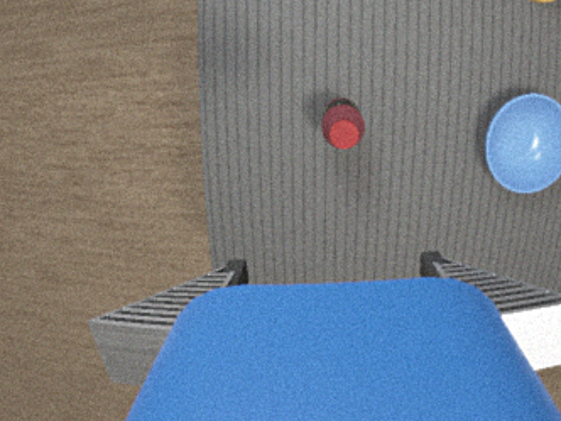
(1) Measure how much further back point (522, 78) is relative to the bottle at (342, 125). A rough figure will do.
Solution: The depth offset of point (522, 78) relative to the bottle at (342, 125) is 8cm.
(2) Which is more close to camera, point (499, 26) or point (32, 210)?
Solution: Of point (499, 26) and point (32, 210), the camera is closer to point (499, 26).
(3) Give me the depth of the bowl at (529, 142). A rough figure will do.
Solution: The bowl at (529, 142) appears at a camera distance of 51cm.
